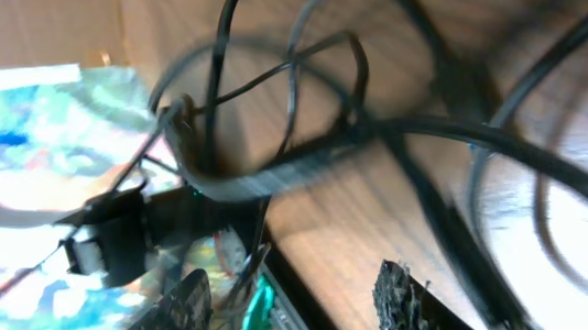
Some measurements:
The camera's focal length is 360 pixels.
How far from the camera would you say the spot at [478, 81] is? (in cm) 14.2 centimetres
delta depth the spot at [14, 46] vs the spot at [261, 110]? (in cm) 38.9 centimetres
So how far away from us is the spot at [110, 201] in this picture? (in cm) 34.2 centimetres
Which is further off, the spot at [9, 101] or the spot at [149, 268]? The spot at [9, 101]
